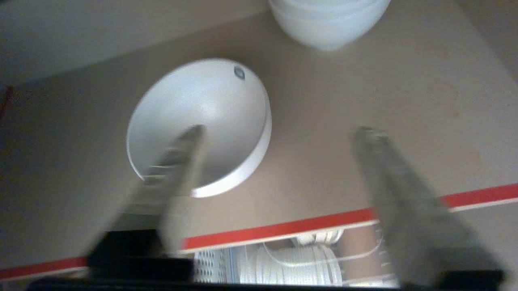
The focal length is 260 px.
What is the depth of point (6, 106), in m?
0.386
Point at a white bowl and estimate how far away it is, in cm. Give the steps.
Position in the image: (211, 94)
Endpoints: (139, 102), (267, 147)
Apparent size = √((267 − 139)² + (147 − 102)²) = 136 px
Real size ≈ 12.2 cm
Depth = focal length × real size ÷ apparent size = 260 × 12.2 ÷ 136 = 23.3 cm
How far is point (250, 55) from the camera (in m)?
0.307
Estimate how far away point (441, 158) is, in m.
0.204
